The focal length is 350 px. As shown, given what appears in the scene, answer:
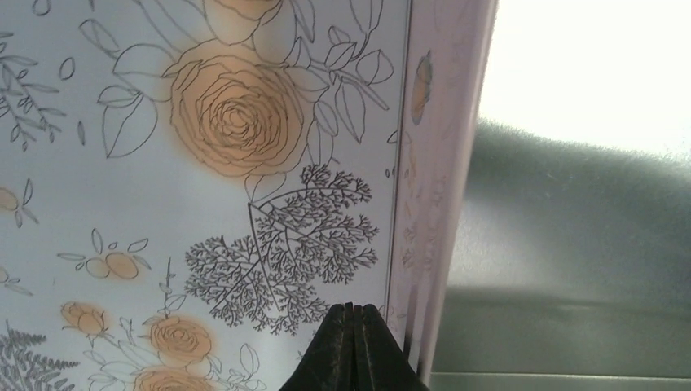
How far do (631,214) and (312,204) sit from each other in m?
0.104

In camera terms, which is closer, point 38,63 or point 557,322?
point 38,63

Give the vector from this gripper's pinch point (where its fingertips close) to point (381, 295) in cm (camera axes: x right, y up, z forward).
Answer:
(1.1, -0.4, 3.9)

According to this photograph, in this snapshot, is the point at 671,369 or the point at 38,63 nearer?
the point at 38,63

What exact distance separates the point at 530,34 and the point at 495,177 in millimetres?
40

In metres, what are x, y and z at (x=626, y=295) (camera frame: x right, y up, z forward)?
(0.103, -0.037, 0.129)

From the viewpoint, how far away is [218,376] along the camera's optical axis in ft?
0.533

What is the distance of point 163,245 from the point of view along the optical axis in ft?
0.414

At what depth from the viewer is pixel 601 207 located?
113 mm

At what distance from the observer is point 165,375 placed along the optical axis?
0.164 metres

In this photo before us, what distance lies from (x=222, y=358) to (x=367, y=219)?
0.097m

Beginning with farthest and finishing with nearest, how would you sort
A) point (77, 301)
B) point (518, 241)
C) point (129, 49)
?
point (77, 301) → point (518, 241) → point (129, 49)

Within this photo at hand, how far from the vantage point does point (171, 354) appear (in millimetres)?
156

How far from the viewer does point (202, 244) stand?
0.411 ft

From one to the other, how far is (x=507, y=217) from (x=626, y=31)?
58mm

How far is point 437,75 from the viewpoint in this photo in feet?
0.303

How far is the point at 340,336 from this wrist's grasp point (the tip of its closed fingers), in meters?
0.025

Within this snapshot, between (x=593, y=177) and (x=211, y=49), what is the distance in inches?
4.63

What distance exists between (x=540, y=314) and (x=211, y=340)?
0.135 m

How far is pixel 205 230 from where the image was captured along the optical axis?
12.2cm

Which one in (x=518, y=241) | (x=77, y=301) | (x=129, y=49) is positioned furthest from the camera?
(x=77, y=301)

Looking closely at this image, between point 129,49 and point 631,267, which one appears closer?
point 129,49

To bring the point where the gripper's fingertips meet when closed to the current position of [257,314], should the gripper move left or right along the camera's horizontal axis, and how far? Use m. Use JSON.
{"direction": "left", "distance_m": 0.038}

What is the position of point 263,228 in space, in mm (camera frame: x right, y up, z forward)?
(-29, -12, 121)

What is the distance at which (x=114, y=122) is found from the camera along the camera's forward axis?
104 mm

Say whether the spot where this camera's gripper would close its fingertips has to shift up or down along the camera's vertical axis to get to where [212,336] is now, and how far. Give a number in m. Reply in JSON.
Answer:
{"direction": "down", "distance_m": 0.026}

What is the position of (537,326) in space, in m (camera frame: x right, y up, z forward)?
(0.076, -0.052, 0.139)
